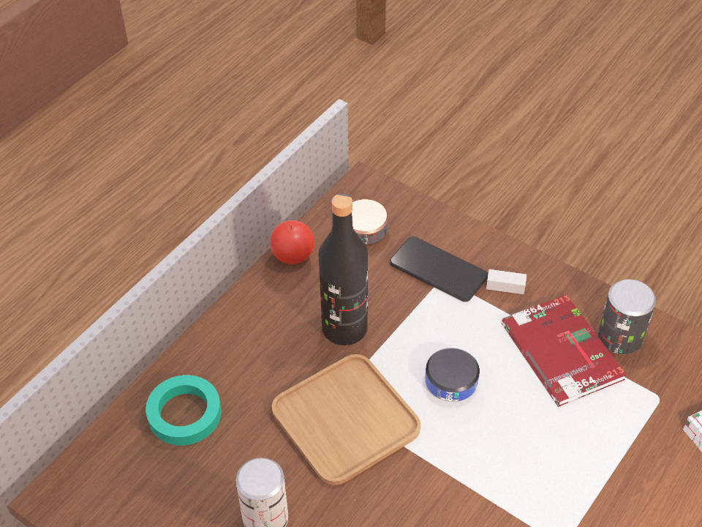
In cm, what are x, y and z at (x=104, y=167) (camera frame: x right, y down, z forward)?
(-67.6, -26.4, 298.9)

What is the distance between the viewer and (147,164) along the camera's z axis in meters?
2.995

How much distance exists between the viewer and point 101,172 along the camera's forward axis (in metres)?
2.976

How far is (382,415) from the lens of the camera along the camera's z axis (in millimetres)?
1693

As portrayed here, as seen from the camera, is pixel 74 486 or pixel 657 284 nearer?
pixel 74 486

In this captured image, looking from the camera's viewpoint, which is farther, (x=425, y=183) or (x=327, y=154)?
(x=425, y=183)

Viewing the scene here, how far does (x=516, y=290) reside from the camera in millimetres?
1850

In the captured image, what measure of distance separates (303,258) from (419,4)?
5.922 ft

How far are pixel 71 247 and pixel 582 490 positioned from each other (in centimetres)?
163.6

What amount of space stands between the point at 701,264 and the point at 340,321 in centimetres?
134.8

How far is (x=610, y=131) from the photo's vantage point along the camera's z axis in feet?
10.056

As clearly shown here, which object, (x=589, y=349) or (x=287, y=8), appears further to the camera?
(x=287, y=8)

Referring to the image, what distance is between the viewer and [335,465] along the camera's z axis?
1.637 metres

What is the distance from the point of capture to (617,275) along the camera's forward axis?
2719mm

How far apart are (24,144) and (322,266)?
167.2 centimetres

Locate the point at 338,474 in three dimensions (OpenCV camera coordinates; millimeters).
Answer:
(-18, 315, 1626)

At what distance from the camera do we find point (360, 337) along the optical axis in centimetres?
179.1
